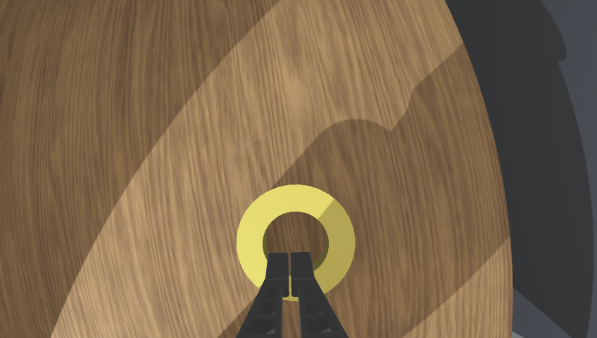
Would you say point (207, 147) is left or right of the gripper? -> That's left.
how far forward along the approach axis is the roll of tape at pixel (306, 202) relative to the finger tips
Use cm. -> Around 2.8 cm forward.
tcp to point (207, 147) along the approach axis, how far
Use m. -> Still 0.059 m.
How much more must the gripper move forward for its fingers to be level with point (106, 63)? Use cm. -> 8.6 cm more.
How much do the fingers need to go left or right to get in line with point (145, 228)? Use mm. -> That's 87 mm to the left.
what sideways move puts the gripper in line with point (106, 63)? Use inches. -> 5.2 in to the left.
